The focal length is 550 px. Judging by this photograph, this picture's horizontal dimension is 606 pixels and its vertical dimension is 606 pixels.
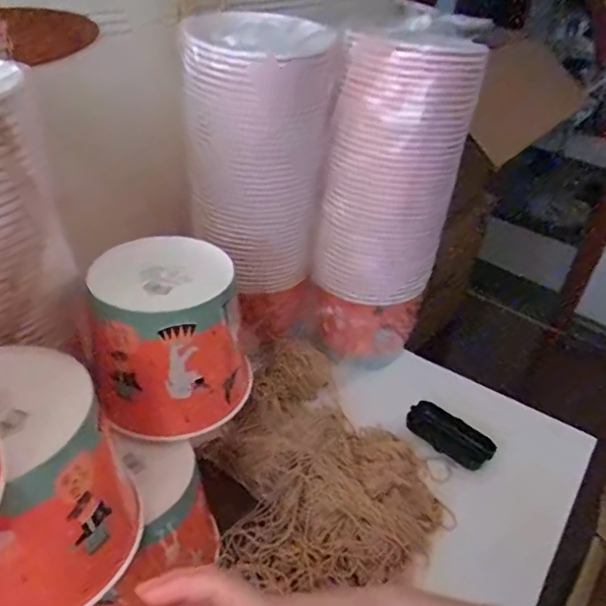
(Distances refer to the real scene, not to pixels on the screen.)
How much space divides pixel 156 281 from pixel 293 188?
0.821 feet

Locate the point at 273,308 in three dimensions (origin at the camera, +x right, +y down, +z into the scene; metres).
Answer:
(-0.041, 0.008, 0.765)

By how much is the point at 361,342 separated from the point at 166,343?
0.38m

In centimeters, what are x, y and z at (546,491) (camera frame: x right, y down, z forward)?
(29.8, 23.1, 67.1)

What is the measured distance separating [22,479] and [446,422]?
0.54m

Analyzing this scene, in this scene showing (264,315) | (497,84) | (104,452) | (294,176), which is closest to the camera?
(104,452)

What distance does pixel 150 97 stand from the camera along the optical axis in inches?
25.11

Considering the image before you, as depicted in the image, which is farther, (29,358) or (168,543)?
(168,543)

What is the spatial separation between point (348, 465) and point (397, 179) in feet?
1.09

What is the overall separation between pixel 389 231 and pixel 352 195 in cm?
6.4

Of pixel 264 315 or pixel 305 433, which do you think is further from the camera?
pixel 264 315

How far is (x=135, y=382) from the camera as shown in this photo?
48.4cm

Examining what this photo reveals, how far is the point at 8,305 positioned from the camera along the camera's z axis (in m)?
0.41

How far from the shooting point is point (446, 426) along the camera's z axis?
0.71m

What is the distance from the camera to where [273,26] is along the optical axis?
57.0 cm

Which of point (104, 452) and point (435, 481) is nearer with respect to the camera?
point (104, 452)

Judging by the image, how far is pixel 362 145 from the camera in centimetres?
63.2

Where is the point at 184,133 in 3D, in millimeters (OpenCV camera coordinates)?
(-141, -202, 651)

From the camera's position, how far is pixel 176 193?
0.70 meters

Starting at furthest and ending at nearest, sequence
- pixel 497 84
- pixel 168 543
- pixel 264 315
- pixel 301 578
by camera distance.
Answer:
pixel 264 315, pixel 497 84, pixel 301 578, pixel 168 543

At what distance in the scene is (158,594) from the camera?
0.29 metres

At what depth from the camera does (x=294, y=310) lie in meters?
0.76

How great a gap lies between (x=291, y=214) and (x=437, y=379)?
33.1cm
